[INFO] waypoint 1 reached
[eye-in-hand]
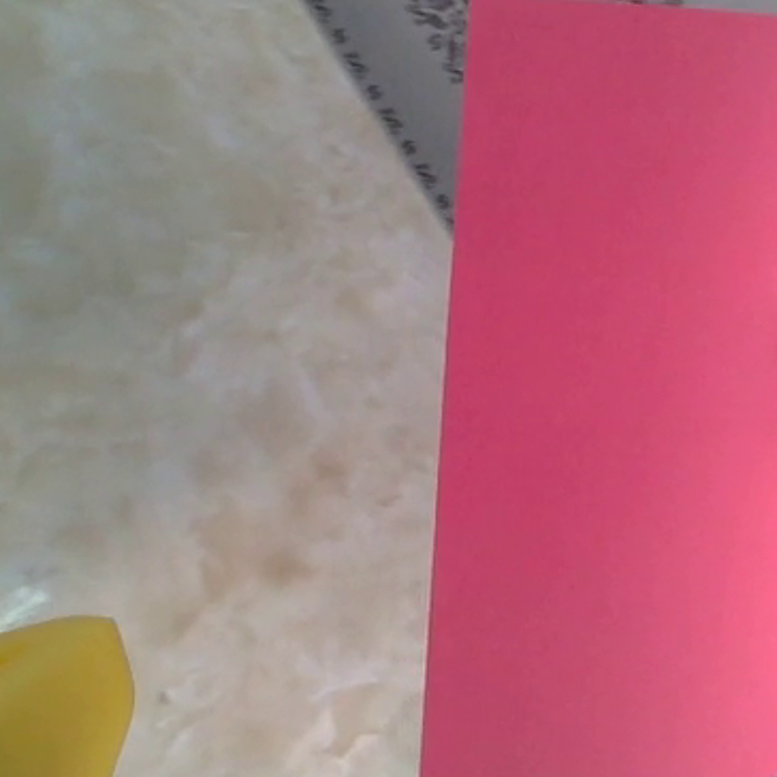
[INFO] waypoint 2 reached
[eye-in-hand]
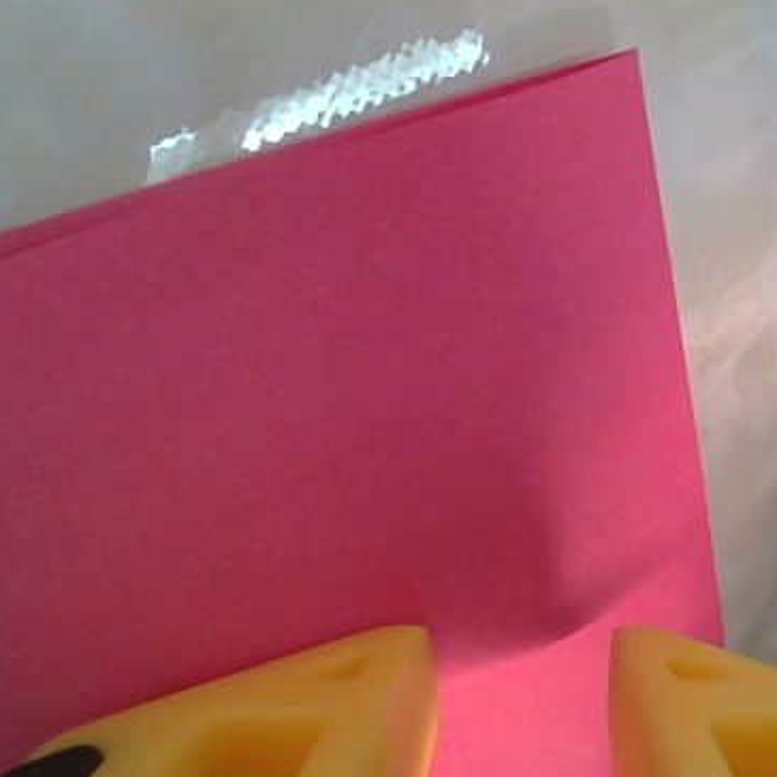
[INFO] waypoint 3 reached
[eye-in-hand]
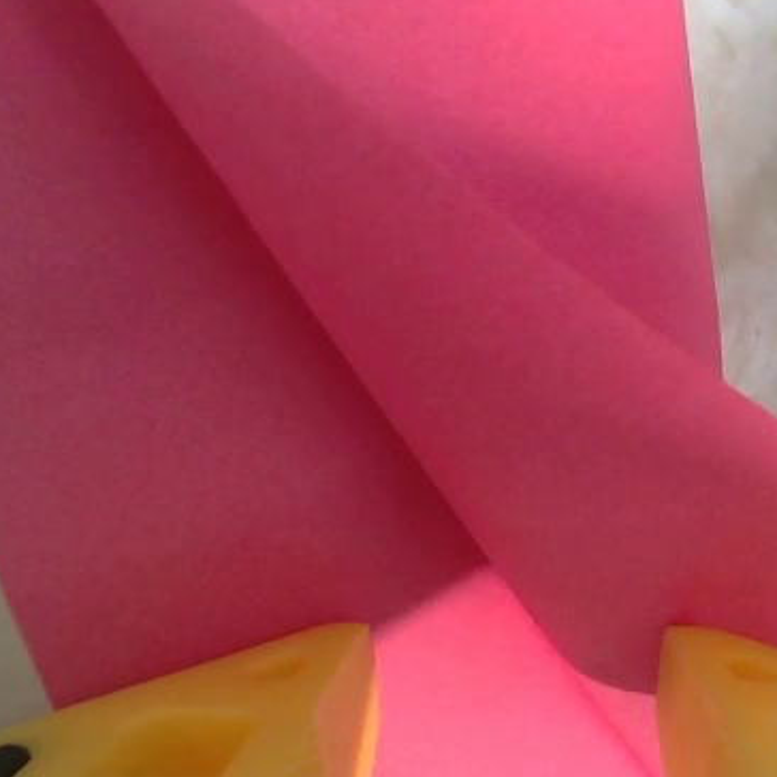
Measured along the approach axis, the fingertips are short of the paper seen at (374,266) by six millimetres.
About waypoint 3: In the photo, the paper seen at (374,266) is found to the left of the gripper.
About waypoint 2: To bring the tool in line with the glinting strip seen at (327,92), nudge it left.
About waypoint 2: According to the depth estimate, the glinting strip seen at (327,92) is seventy-three millimetres from the camera.
